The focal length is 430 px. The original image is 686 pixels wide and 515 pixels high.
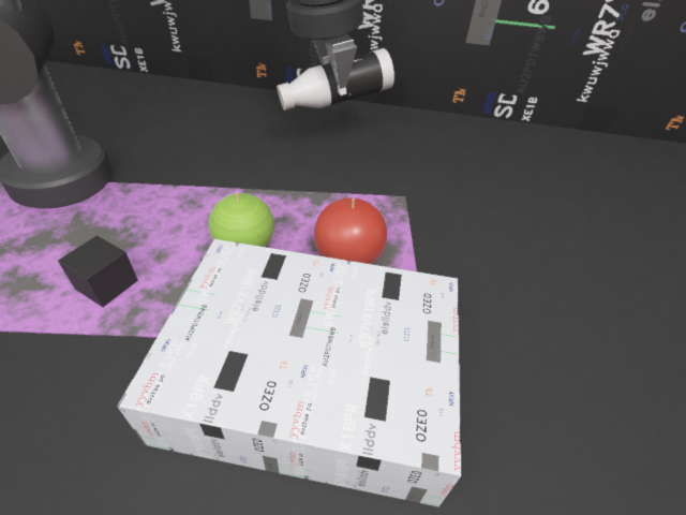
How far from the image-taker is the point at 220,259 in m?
0.36

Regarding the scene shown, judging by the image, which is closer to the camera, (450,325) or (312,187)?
(450,325)

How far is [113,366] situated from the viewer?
360 mm

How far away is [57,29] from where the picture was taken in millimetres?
759

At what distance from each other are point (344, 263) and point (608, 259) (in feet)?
1.06

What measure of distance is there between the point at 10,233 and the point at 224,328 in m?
0.32

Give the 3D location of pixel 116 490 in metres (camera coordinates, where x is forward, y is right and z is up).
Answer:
(0.294, -0.157, -0.161)

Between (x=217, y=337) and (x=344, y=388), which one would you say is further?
(x=217, y=337)

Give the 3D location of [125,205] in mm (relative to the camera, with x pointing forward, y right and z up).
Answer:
(507, -258, 62)

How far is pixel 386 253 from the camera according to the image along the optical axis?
1.546 feet

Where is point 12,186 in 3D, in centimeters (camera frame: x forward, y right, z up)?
(47.2, -36.6, 7.9)

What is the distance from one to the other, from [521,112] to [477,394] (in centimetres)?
53.8

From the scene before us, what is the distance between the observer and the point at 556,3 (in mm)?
601

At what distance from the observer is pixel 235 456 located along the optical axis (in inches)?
11.71

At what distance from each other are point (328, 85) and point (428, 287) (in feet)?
0.99

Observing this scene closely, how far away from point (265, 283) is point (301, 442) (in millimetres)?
132

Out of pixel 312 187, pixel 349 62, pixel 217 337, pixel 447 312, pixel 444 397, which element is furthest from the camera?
pixel 312 187

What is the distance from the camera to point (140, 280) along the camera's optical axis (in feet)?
1.40

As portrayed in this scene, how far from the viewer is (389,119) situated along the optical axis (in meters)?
0.69

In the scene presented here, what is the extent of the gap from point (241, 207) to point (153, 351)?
0.17m

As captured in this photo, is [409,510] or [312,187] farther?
[312,187]

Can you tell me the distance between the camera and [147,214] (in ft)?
1.63

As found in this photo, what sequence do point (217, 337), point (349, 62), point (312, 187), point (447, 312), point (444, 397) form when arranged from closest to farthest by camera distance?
1. point (444, 397)
2. point (217, 337)
3. point (447, 312)
4. point (349, 62)
5. point (312, 187)
